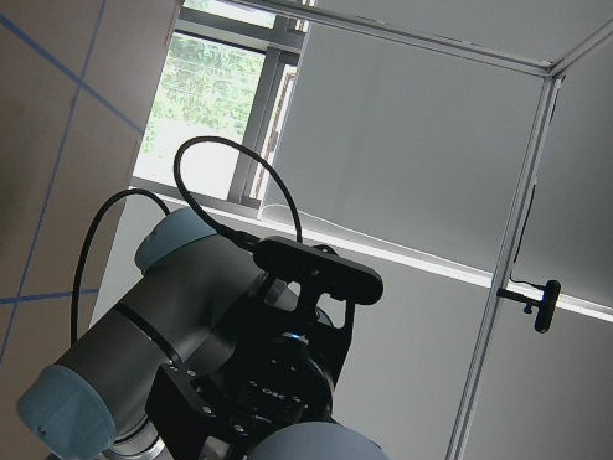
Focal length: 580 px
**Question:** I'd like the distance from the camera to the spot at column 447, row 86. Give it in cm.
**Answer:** About 239.3 cm

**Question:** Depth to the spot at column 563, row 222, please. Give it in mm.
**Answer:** About 2409 mm

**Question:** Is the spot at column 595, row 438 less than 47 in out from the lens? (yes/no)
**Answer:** No

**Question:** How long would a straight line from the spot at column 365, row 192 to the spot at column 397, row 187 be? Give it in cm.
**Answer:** About 13.2 cm

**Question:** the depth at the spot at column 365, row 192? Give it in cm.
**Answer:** About 239.2 cm

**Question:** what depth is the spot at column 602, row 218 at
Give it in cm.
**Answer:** About 240.7 cm

